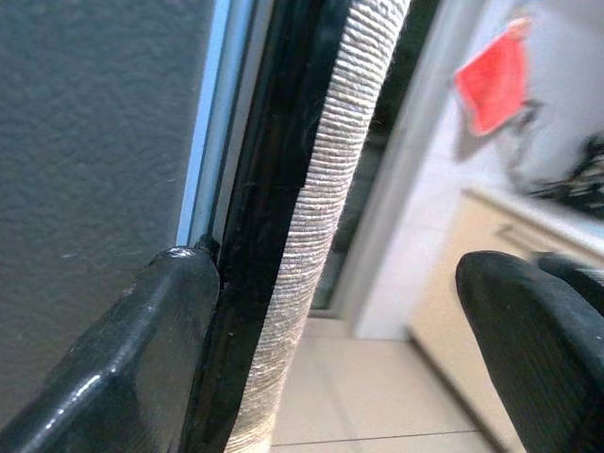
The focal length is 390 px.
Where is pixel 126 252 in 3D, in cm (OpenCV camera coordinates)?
(-4.5, 0.6, 9.7)

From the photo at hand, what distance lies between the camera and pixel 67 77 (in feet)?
0.244

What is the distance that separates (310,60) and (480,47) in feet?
3.382

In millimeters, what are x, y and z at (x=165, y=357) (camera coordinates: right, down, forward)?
(-25, 23, 69)

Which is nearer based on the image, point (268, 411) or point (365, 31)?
point (365, 31)

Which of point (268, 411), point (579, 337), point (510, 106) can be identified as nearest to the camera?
point (579, 337)

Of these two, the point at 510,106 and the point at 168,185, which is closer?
the point at 168,185

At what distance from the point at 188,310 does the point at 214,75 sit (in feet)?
0.163

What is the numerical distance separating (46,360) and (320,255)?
0.078 m

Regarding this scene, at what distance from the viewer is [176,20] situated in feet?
0.262

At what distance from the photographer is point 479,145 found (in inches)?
39.74

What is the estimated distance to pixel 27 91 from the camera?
0.073 meters

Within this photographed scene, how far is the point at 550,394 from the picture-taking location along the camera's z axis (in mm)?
65

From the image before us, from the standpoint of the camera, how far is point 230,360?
104 mm

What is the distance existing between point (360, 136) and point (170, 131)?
0.044 meters

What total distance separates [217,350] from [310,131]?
0.061m

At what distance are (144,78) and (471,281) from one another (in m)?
0.088

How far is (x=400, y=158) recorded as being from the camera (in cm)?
102.7

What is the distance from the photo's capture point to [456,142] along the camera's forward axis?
3.262 feet

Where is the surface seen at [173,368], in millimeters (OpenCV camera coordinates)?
(-25, 27, 74)

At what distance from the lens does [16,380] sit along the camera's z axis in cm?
10.4

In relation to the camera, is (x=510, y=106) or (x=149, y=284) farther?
(x=510, y=106)

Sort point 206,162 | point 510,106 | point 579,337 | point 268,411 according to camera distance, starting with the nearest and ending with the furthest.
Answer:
point 579,337, point 206,162, point 268,411, point 510,106
